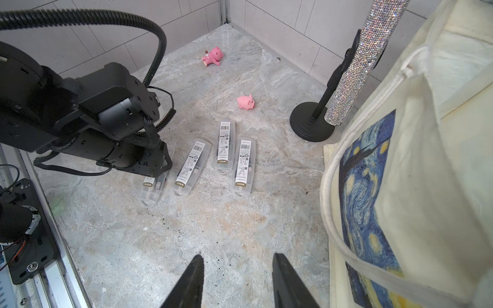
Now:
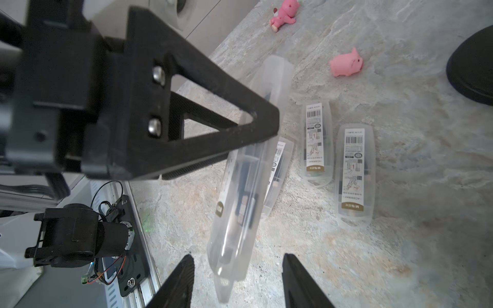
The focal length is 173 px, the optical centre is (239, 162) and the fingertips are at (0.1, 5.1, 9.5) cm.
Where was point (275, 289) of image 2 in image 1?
[189, 243]
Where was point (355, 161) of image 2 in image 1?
[244, 159]
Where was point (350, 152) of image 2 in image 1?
[243, 154]
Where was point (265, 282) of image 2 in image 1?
[182, 240]
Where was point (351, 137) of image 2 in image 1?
[244, 145]
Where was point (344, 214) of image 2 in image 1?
[236, 189]
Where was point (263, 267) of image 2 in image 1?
[181, 230]
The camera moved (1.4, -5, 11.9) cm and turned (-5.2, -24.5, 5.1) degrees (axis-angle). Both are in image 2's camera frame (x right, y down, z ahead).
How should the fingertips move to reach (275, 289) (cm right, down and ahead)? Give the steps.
Same point in image 1: (189, 243)
Lens distortion: small
With the camera's turn undone = (189, 243) rotated by (5.2, 24.5, -5.1) degrees = (271, 224)
Parallax in y = 224 - 289 = -65 px
Pixels from centre = 224 - 162 = 62 px
Depth = (focal length * move down - pixels from centre * move ahead) / parallax = (173 * (-5) - 62 * 11.9) / (-65) = (-865 - 737.8) / (-65) = -1602.8 / (-65) = 24.7 cm
Right of the camera ~ 5.2 cm
Down from the camera ~ 16.9 cm
Offset = (right, down, depth) - fingertips = (5.2, 16.9, 24.7) - (0.1, 5.1, 9.5) = (5.1, 11.8, 15.2) cm
Between the fingers? no
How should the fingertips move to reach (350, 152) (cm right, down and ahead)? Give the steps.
Same point in image 1: (243, 154)
Lens distortion: small
With the camera's turn undone = (243, 154) rotated by (5.2, 24.5, -5.1) degrees = (321, 132)
Parallax in x = 321 - 350 = -29 px
Pixels from centre = 321 - 239 = 82 px
Depth = (focal length * move right - pixels from centre * move ahead) / parallax = (173 * 1.4 - 82 * 11.9) / (-29) = (242.2 - 975.8) / (-29) = -733.6 / (-29) = 25.3 cm
Right of the camera ~ 16.5 cm
Down from the camera ~ -1.4 cm
Offset = (right, down, depth) - fingertips = (16.5, -1.4, 25.3) - (0.1, 5.1, 9.5) = (16.4, -6.5, 15.8) cm
Between the fingers? no
